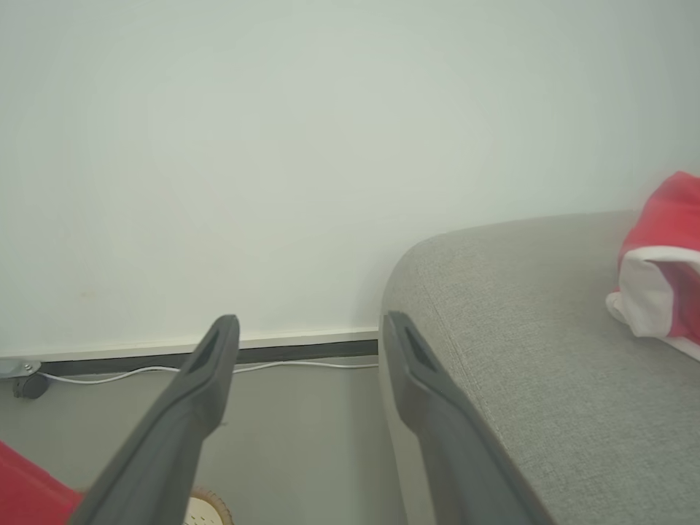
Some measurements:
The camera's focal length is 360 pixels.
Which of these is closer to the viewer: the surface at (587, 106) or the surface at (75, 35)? surface at (75, 35)
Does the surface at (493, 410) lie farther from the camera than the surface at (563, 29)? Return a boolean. False
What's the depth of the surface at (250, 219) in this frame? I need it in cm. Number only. 63.3
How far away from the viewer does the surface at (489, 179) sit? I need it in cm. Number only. 64.2
